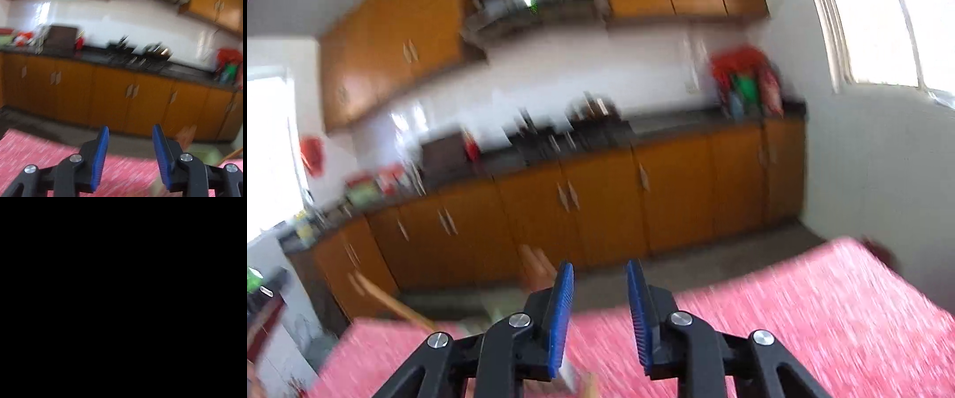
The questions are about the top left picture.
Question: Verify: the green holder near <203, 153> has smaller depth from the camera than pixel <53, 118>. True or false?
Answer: true

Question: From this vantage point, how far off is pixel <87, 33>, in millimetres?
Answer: 1862 millimetres.

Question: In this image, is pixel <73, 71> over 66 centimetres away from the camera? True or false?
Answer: true

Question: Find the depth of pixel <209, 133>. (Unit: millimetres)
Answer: 1669 millimetres, roughly.

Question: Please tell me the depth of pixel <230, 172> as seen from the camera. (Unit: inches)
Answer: Close to 2.5 inches.

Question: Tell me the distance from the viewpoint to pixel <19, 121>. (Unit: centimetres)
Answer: It's about 150.7 centimetres away.

